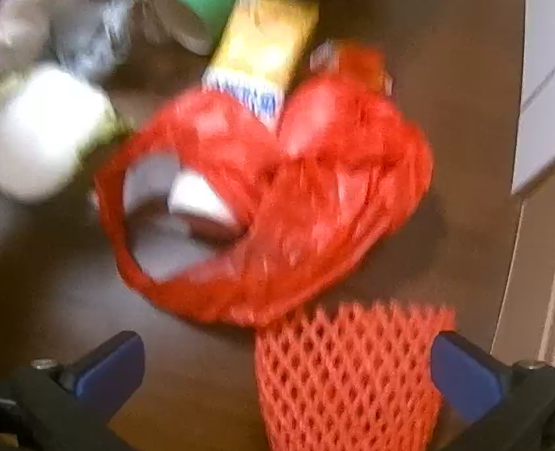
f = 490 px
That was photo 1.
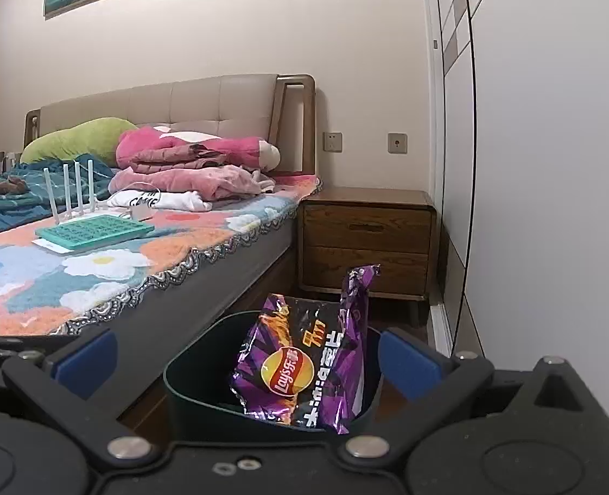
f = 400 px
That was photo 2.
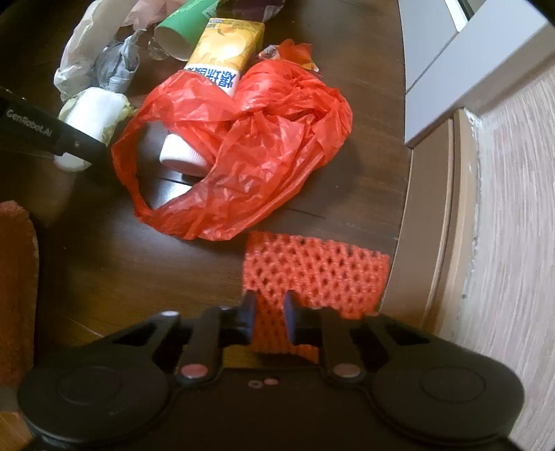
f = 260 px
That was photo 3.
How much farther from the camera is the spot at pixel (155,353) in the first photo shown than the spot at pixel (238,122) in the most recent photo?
0.108 m
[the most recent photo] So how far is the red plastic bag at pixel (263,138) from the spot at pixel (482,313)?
0.153 m
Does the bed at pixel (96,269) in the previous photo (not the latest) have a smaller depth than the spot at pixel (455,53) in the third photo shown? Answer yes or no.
no
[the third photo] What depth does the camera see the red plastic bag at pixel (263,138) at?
0.137 m
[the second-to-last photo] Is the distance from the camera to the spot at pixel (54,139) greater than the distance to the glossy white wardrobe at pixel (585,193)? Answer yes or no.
yes
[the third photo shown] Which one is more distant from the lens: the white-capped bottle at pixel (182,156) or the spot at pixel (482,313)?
the white-capped bottle at pixel (182,156)
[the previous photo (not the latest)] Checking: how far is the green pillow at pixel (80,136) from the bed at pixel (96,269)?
1.293 m
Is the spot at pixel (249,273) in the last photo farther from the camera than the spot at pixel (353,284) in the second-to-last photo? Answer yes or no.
no
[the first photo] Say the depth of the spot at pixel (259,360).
0.234 m
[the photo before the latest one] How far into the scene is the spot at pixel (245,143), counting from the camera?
1.369 m
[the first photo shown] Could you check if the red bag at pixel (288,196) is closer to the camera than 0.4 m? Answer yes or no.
yes
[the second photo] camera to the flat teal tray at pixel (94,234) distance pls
0.740 m
